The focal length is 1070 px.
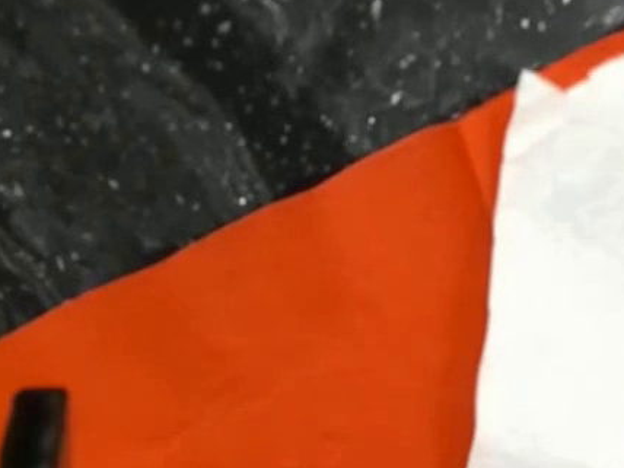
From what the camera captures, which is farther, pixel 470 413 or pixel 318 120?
pixel 470 413

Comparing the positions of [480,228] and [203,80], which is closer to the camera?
[203,80]

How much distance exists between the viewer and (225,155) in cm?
19.9

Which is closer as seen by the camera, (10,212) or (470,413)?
(10,212)

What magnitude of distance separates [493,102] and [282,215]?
4.4 cm

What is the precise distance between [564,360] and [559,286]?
17 mm

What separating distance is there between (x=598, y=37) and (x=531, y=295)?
0.051 m

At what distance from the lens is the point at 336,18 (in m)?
0.197

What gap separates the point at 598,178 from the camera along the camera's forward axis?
217 mm

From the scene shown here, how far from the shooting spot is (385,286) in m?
0.215

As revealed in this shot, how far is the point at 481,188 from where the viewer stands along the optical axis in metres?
0.212

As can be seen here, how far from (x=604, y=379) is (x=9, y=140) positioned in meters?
0.133

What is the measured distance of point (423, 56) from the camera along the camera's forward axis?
0.203 meters

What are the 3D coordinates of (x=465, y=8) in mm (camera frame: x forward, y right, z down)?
(202, 27, -40)

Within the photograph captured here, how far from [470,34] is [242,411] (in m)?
0.085

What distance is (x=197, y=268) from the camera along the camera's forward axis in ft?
0.668

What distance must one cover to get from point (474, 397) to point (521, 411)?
1.2 centimetres

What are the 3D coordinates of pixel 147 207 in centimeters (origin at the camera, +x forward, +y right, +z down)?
(19.9, -3.1, -0.5)

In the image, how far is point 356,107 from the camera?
0.667ft

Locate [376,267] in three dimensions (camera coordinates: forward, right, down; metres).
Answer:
(0.213, 0.012, 0.007)

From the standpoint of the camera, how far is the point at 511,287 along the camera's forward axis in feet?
0.725
